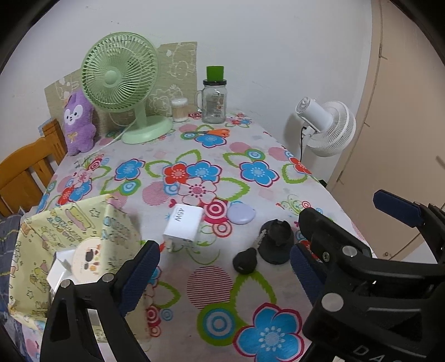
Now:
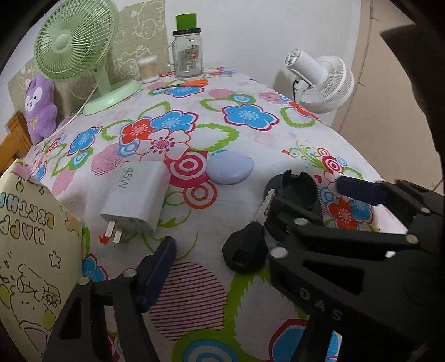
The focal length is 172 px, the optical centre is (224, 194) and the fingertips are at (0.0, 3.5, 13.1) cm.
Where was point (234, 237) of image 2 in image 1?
[240, 254]
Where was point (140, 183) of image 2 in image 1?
[189, 220]
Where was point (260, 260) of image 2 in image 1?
[252, 267]
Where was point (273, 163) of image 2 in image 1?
[269, 212]
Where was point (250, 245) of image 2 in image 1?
[248, 259]
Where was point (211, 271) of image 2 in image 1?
[226, 271]
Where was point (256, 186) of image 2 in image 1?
[256, 226]
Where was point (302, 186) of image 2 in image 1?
[283, 228]
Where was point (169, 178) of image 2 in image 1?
[203, 216]
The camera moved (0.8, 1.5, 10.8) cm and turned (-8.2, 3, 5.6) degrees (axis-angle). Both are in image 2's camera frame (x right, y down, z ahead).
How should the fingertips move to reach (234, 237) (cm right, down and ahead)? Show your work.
Same point in image 1: (240, 254)
Lens distortion: too large to triangulate
Estimated depth ≈ 12.1 cm
Right of the camera = (x - centre x) × depth / focal length = (234 - 224) × 12.1 / 172 = 0.7 cm
Down from the camera = (y - centre y) × depth / focal length = (237 - 194) × 12.1 / 172 = 3.0 cm
Offset = (right, down, depth) - fingertips = (0.7, 3.0, 12.1) - (0.0, 3.5, 13.1) = (0.7, -0.5, -1.0) cm
Is that point where the fingertips would close? yes
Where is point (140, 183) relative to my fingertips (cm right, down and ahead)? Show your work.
Same point in image 1: (189, 220)
Lens distortion: too large to triangulate
Estimated depth ≈ 12.4 cm
Right of the camera ≈ -6.6 cm
Down from the camera ≈ -0.8 cm
Offset = (right, down, depth) - fingertips = (-6.6, -0.8, 12.4) - (0.0, 3.5, 13.1) = (-6.6, -4.3, -0.7) cm
Is that point where the fingertips would close? no
